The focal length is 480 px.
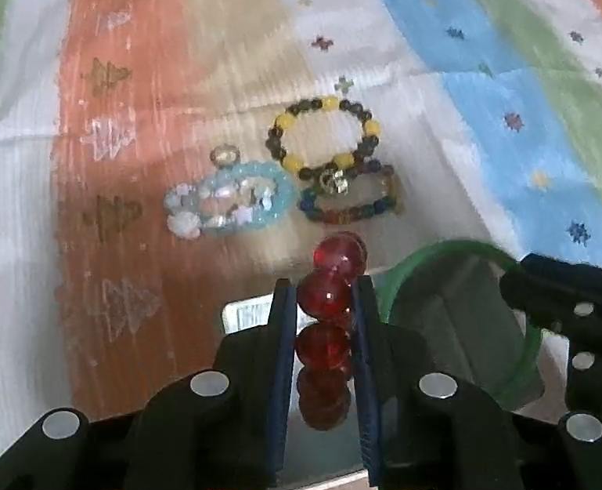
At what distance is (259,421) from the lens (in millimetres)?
74

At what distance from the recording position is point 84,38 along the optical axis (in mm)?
364

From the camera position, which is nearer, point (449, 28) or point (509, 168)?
point (509, 168)

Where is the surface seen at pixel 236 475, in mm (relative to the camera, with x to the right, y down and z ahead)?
(-10, 35, 67)

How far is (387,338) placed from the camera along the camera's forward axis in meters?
0.094

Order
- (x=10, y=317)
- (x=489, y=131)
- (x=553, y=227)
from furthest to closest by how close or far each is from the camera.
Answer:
(x=489, y=131)
(x=553, y=227)
(x=10, y=317)

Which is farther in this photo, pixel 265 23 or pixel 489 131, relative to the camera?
pixel 265 23

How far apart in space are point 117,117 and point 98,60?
0.225 ft

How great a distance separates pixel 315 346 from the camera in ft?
0.389

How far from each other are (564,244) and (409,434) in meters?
0.310

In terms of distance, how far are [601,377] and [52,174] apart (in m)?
0.328

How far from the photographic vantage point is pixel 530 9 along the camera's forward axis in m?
0.473

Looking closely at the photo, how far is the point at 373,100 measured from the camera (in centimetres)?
36.6

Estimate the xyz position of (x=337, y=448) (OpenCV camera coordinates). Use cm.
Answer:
(1.4, 8.5, 18.9)

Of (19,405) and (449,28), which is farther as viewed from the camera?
(449,28)

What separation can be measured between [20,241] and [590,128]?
484 millimetres

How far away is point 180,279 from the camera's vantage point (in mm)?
281

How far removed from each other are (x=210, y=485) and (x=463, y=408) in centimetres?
4.1

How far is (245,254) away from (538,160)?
0.251 metres

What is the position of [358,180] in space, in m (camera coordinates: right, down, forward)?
(0.040, -0.045, 0.333)

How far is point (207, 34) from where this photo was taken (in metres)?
0.385

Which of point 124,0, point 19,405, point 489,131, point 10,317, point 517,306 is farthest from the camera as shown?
point 124,0

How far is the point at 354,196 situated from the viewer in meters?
0.327
